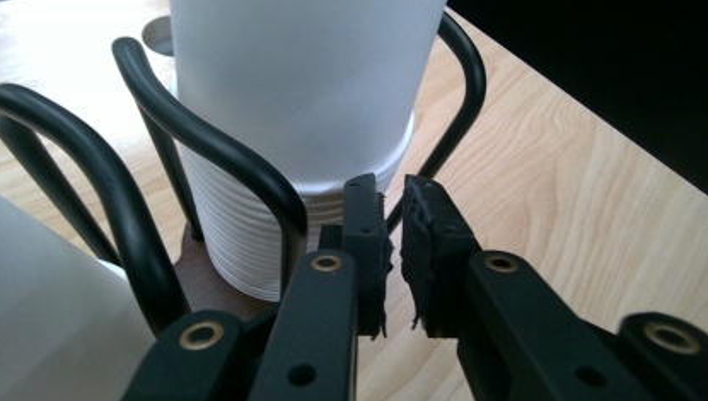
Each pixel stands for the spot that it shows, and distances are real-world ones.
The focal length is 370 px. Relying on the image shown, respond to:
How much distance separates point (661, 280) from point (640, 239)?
0.031m

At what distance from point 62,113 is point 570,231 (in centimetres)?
27.9

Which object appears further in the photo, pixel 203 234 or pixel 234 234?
pixel 203 234

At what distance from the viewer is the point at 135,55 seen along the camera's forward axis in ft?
0.270

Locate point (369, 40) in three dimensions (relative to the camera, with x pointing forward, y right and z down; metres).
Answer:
(0.074, 0.003, -0.032)

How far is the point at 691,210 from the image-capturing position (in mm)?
293

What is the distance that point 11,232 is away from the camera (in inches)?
2.36

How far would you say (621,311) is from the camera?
227mm

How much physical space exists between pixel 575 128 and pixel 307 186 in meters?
0.314

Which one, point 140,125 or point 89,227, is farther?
point 140,125

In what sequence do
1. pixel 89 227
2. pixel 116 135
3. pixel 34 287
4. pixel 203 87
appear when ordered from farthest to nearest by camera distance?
pixel 116 135 > pixel 89 227 > pixel 203 87 > pixel 34 287

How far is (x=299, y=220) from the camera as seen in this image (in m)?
0.072

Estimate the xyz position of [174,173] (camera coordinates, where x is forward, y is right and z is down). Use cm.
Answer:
(14.0, -6.8, -1.0)

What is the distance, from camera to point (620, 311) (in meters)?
0.227

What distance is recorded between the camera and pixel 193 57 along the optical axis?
8.2 centimetres

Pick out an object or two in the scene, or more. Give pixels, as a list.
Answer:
- black wire holder (231, 159)

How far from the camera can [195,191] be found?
13.1 centimetres

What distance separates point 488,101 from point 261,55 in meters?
0.281
